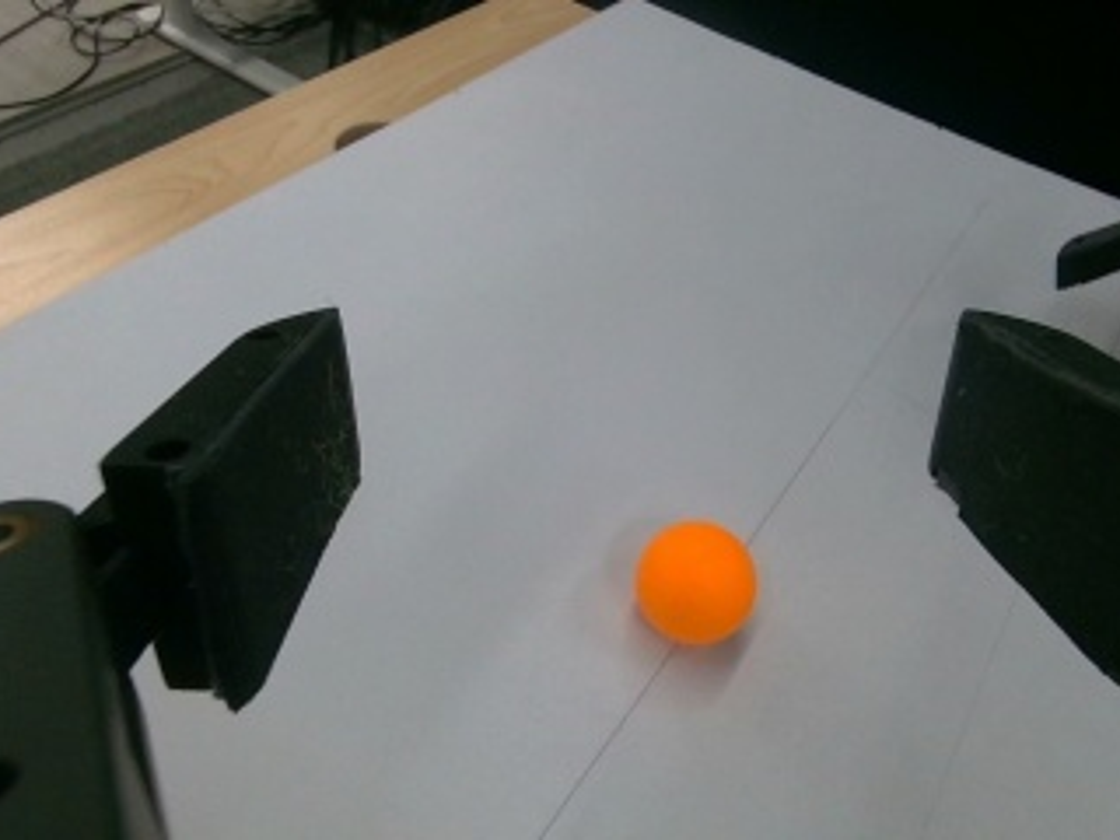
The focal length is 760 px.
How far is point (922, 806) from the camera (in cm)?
23.5
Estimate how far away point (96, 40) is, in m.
1.782
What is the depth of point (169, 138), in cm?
157.0
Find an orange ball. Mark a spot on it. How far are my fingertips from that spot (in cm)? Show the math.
Where the fingertips would meet: pixel (631, 387), depth: about 10.8 cm
Orange ball: pixel (694, 572), depth: about 24.0 cm
Forward = object depth - fingertip depth = 24.0 - 10.8 = 13.2 cm
Right of the fingertips: about 2.6 cm
Down from the fingertips: about 5.2 cm
Straight-line distance = sqrt(forward^2 + right^2 + down^2) = sqrt(13.2^2 + 2.6^2 + 5.2^2) = 14.4 cm
